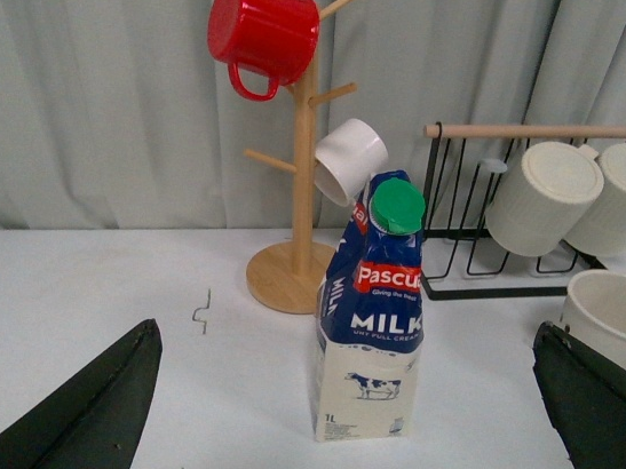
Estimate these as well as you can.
camera depth of the milk @ column 372, row 314	0.276 m.
which farther point column 279, row 34 or point column 237, row 262	Point column 237, row 262.
distance from the milk @ column 372, row 314 to point column 9, row 286	0.445 m.
